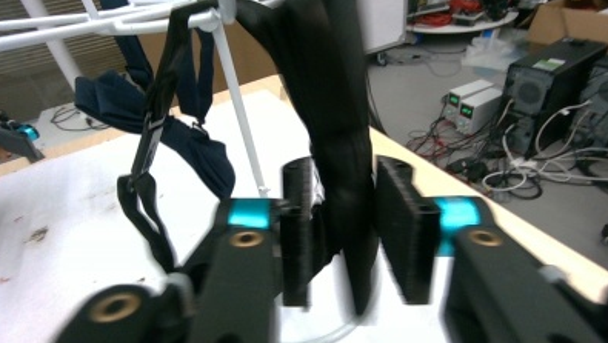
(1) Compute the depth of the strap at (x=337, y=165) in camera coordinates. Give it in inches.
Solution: 3.6
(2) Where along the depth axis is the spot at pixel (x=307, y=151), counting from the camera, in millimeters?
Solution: 414
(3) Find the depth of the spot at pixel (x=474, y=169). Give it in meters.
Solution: 1.355
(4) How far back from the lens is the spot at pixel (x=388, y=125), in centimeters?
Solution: 180.4
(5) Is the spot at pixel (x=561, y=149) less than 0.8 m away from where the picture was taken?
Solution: No
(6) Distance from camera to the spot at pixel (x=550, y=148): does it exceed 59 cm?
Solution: Yes
